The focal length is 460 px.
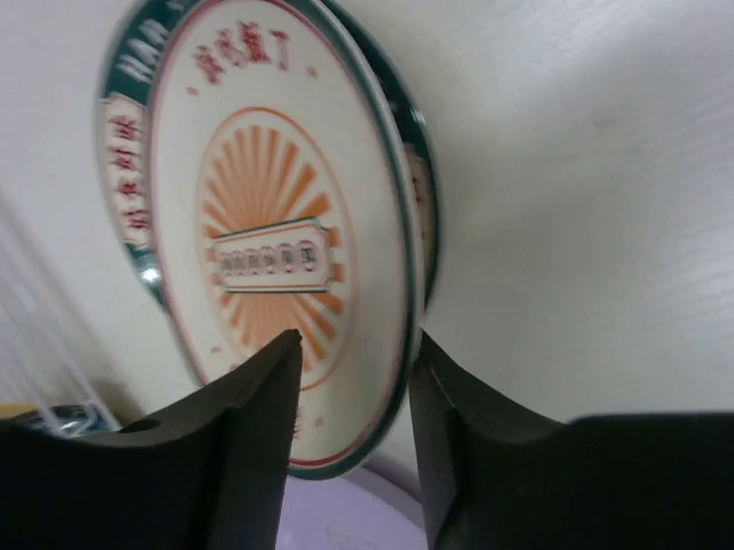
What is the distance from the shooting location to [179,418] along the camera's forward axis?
3.03 inches

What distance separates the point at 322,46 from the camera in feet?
0.39

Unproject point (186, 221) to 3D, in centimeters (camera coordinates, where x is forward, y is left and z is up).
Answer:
(19.6, 7.9, 2.5)

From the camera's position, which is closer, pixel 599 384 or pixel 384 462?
pixel 599 384

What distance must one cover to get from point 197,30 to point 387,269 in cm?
10.8

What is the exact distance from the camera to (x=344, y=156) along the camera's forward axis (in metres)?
0.12

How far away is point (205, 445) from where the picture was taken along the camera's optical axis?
6.6 centimetres

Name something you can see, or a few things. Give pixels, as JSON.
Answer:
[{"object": "teal-rimmed plate", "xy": [421, 195]}]

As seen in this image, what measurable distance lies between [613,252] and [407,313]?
0.08m

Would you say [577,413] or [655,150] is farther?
[577,413]

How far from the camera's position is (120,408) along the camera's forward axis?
1.243ft

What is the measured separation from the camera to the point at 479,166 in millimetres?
164

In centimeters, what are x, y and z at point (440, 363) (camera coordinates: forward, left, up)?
(10.6, -1.7, -2.0)

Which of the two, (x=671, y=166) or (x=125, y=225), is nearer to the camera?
(x=671, y=166)

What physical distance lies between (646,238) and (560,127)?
1.84 inches

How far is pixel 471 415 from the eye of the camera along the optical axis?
7.6cm

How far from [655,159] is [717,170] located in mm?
17

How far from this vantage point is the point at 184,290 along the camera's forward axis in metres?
0.21
